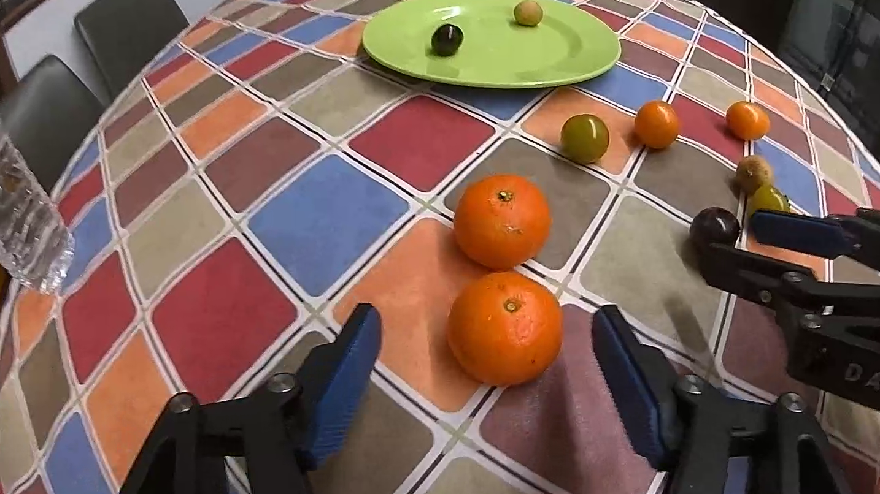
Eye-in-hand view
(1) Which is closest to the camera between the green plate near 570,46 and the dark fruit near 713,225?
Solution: The dark fruit
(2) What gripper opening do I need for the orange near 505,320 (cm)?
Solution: 3.8cm
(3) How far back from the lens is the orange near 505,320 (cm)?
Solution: 11.4cm
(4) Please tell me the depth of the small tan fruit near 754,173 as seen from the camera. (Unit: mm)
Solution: 187mm
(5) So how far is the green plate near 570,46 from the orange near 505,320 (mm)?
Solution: 269mm
